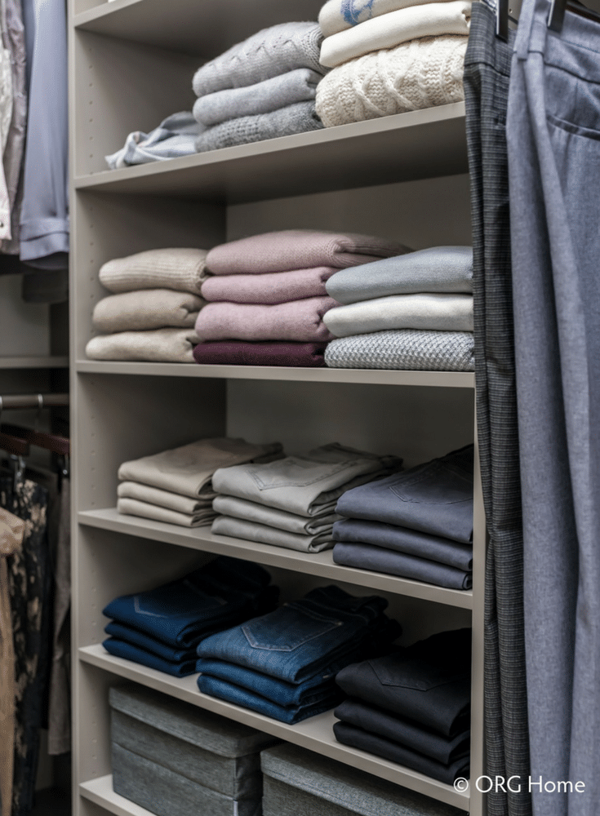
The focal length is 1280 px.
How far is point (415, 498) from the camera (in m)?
2.237
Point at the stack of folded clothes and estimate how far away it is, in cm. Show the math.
Position in the image: (277, 294)
Edges: (193, 352), (388, 239)
Size in the image = sqrt((388 - 193)**2 + (352 - 239)**2) = 225 px
Real size ~ 42.7 cm
Distance from the camera = focal length * real size / size in the image = 1280 * 42.7 / 225 = 242.9 cm
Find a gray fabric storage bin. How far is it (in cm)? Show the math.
Position in the image: (181, 751)
Edges: (111, 726), (261, 778)
Size in the image = sqrt((261 - 111)**2 + (778 - 726)**2) = 159 px
Real size ~ 32.6 cm
Distance from the camera = focal length * real size / size in the image = 1280 * 32.6 / 159 = 262.4 cm
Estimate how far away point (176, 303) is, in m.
2.619
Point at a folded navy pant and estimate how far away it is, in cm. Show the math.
Position in the image: (299, 635)
Edges: (199, 656), (387, 604)
Size in the image = sqrt((387 - 199)**2 + (656 - 604)**2) = 195 px
Real size ~ 37.8 cm
Distance from the camera = focal length * real size / size in the image = 1280 * 37.8 / 195 = 248.1 cm
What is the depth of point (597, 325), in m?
1.930
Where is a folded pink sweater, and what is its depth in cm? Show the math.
Position in the image: (298, 252)
Edges: (206, 257), (406, 247)
Size in the image = sqrt((406 - 206)**2 + (257 - 247)**2) = 200 px
Real size ~ 37.7 cm
Distance from the camera = focal length * real size / size in the image = 1280 * 37.7 / 200 = 241.3 cm
